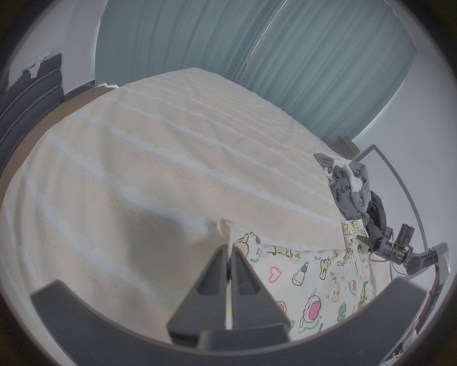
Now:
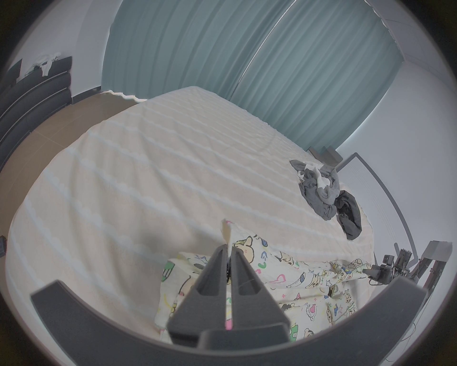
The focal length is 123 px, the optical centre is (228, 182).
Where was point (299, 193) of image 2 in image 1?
[332, 199]
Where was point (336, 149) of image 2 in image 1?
[353, 140]
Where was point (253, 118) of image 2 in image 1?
[266, 102]
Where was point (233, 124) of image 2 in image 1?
[245, 107]
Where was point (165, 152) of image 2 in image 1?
[138, 152]
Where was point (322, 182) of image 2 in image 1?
[355, 183]
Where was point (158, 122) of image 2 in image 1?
[138, 106]
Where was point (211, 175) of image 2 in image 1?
[220, 189]
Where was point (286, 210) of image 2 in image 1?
[324, 231]
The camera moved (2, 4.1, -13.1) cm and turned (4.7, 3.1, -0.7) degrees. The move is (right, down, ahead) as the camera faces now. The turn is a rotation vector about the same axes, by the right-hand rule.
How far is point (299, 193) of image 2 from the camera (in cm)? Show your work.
Same point in image 1: (332, 199)
Lens distortion: too large to triangulate
Depth by eye ≈ 46.6 cm
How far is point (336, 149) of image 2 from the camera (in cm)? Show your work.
Same point in image 1: (353, 140)
Lens distortion: too large to triangulate
Depth by eye ≈ 147.9 cm
